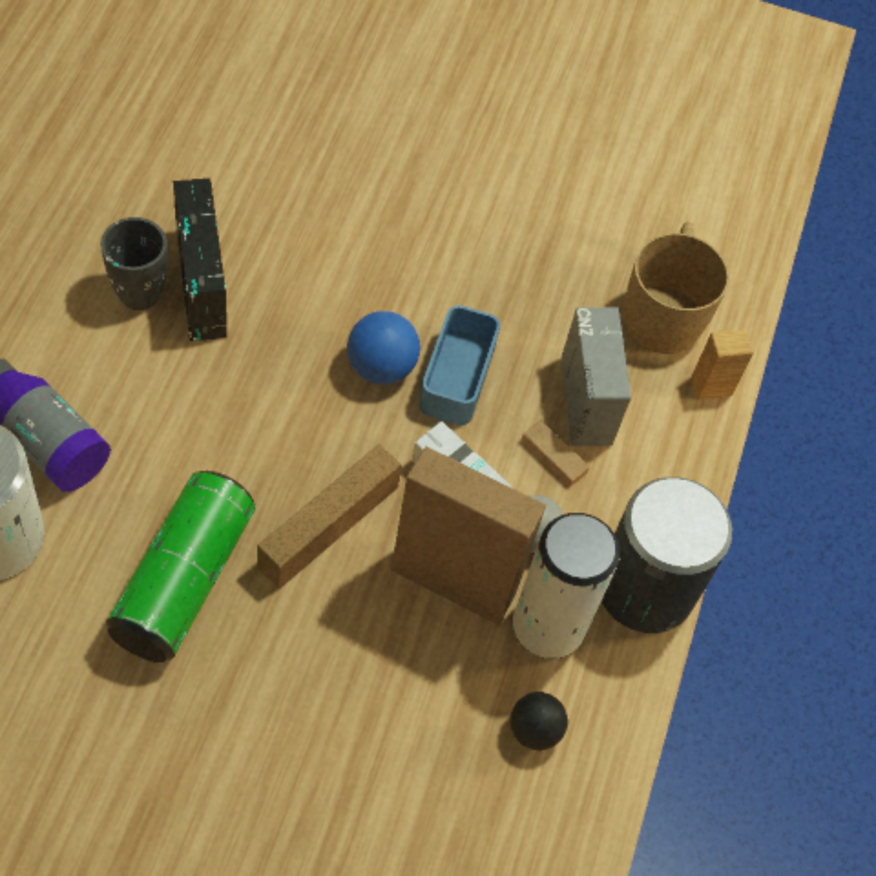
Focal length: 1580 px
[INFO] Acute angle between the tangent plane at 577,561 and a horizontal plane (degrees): 0
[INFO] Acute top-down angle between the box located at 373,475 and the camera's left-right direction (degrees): 46
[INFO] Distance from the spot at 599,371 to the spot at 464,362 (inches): 4.9
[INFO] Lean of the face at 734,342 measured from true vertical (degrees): 90
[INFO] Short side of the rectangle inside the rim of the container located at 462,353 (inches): 1.5
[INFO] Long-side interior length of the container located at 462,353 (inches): 3.2
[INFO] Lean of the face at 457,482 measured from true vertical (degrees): 90
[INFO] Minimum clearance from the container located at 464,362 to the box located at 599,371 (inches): 2.1
